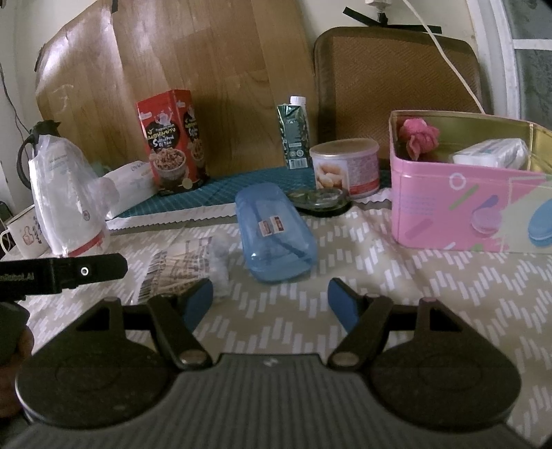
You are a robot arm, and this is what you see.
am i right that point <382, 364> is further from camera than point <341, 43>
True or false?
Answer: False
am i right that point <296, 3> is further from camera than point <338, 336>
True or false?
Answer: True
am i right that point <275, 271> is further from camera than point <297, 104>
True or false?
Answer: False
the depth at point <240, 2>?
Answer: Approx. 36 centimeters
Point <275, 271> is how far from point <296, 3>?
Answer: Approx. 48 centimeters
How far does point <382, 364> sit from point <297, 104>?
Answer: Approx. 43 centimeters
